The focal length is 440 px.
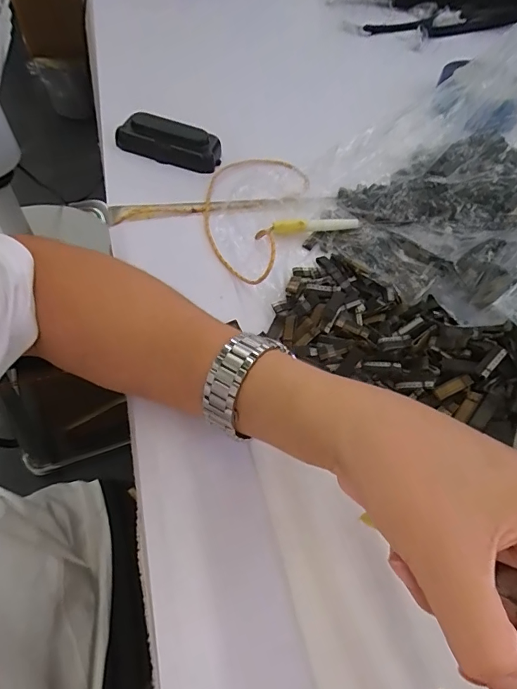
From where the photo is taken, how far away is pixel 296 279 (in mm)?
389

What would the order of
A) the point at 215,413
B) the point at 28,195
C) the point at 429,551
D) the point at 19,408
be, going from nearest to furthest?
the point at 429,551, the point at 215,413, the point at 28,195, the point at 19,408

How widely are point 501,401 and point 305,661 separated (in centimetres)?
20.9

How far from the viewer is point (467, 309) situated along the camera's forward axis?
1.195ft

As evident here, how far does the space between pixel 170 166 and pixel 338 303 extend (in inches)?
9.88

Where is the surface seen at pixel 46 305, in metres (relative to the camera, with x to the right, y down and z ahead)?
(-0.133, -0.024, 0.275)

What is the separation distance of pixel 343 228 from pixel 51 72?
156.5cm

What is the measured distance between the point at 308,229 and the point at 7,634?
0.388 m

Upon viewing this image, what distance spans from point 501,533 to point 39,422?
0.975 metres

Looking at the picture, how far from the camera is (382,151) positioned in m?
0.432

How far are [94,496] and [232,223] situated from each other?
1.068 feet

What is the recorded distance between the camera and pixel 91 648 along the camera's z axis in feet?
1.176

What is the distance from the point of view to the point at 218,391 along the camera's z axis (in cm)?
23.9

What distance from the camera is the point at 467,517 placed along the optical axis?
0.173m

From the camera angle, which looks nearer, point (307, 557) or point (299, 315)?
point (307, 557)

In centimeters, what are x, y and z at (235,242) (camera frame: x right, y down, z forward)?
(-2.2, -9.5, 41.2)

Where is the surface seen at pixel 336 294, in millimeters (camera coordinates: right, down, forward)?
(65, -42, 367)

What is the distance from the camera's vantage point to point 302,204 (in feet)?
1.499

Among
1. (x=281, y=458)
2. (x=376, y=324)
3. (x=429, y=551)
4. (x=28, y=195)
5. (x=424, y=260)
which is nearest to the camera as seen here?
(x=429, y=551)

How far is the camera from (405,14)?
773 mm

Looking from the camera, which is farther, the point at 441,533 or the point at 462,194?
the point at 462,194

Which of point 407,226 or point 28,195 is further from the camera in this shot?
point 28,195

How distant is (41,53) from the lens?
1.454 m
